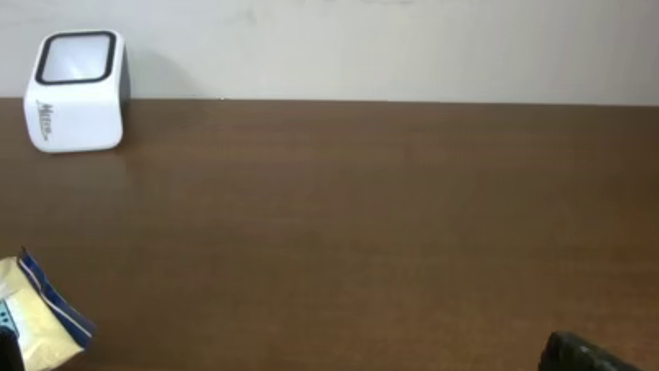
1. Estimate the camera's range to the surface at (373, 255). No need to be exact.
0.39 meters.
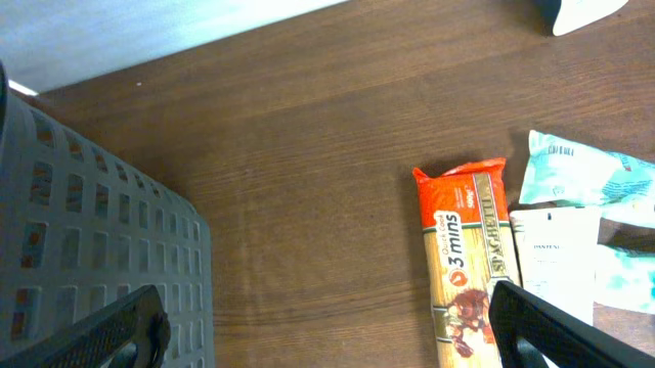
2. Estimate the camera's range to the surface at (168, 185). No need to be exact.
0.46 meters.
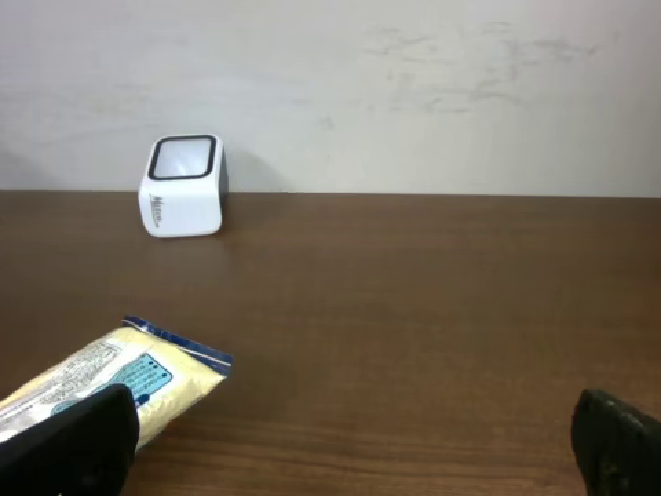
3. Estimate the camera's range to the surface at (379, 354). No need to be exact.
0.35 meters.
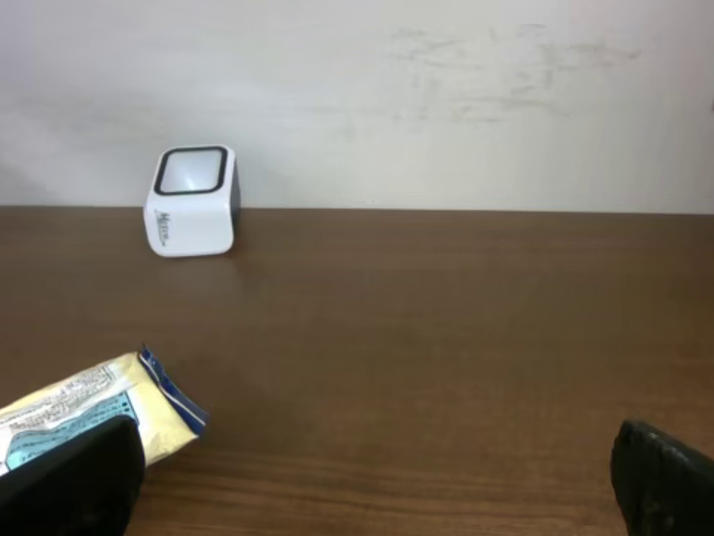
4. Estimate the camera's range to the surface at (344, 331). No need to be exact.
0.41 meters.
